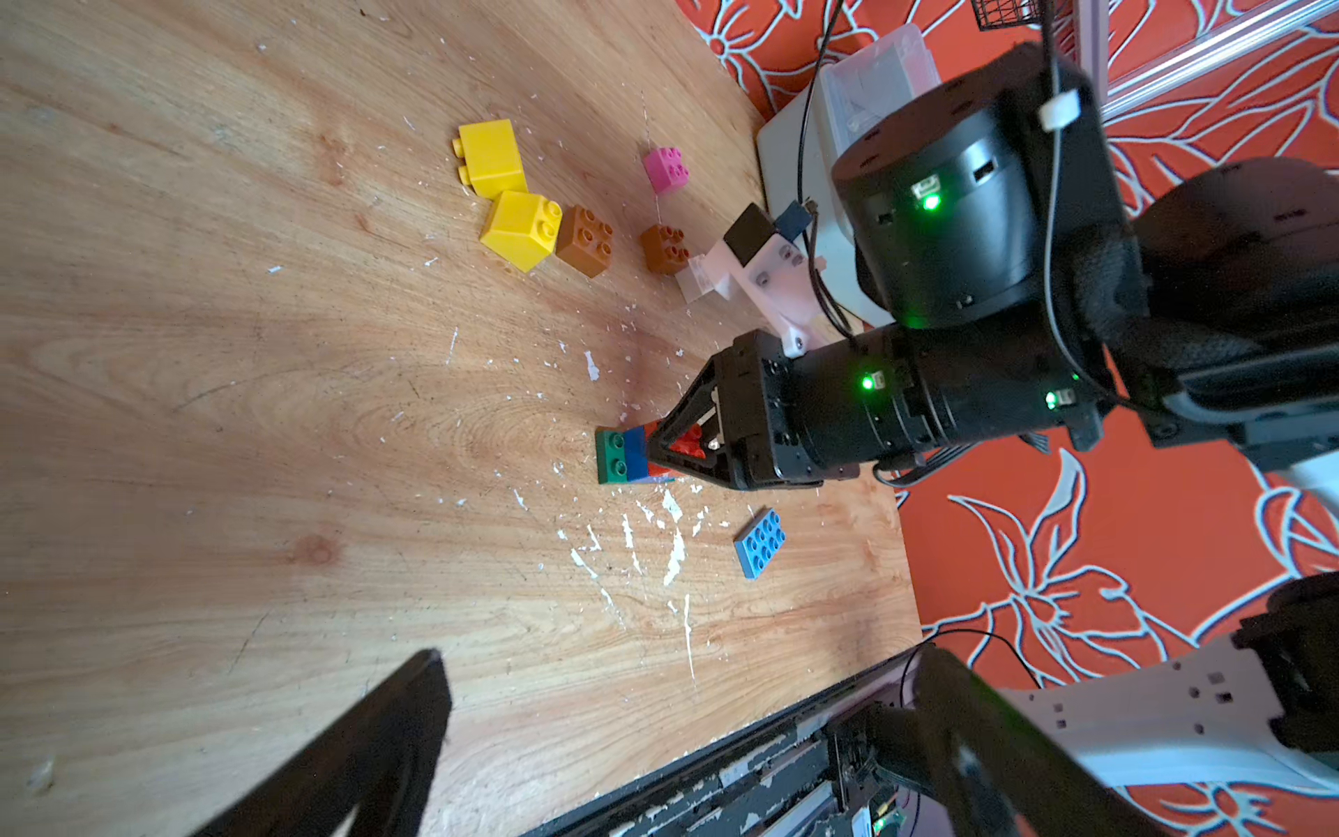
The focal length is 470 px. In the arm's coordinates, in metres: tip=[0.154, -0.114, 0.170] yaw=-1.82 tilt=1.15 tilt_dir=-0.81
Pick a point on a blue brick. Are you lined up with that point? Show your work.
Blue brick: at (760, 538)
Going straight down, the gripper lands at: (377, 647)
Gap right in the picture ≈ 0.282 m
Gap up in the picture ≈ 0.071 m
Picture right, in the arm's axes = (cos(yaw), sin(yaw)) = (cos(-1.82), sin(-1.82)) = (-0.247, -0.969)
Picture up, in the arm's axes = (-sin(yaw), cos(yaw)) = (0.969, -0.247)
Move = gap right · picture right + gap up · picture up = 0.282 · (-0.247, -0.969) + 0.071 · (0.969, -0.247) = (-0.001, -0.291) m
New position = tip + move = (0.154, -0.114) + (-0.001, -0.291) = (0.153, -0.405) m
Length of the move = √((-0.001)² + (-0.291)²) = 0.291 m
Lined up (within 0.02 m)? 0.291 ≥ 0.02, so no
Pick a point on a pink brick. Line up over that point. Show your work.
Pink brick: at (667, 169)
Going straight down, the gripper lands at: (377, 647)
Gap right in the picture ≈ 0.143 m
Gap up in the picture ≈ 0.353 m
Picture right, in the arm's axes = (cos(yaw), sin(yaw)) = (cos(-1.82), sin(-1.82)) = (-0.247, -0.969)
Picture up, in the arm's axes = (-sin(yaw), cos(yaw)) = (0.969, -0.247)
Move = gap right · picture right + gap up · picture up = 0.143 · (-0.247, -0.969) + 0.353 · (0.969, -0.247) = (0.307, -0.226) m
New position = tip + move = (0.154, -0.114) + (0.307, -0.226) = (0.461, -0.340) m
Length of the move = √(0.307² + (-0.226)²) = 0.381 m
Lined up already (within 0.02 m)? 0.381 ≥ 0.02, so no
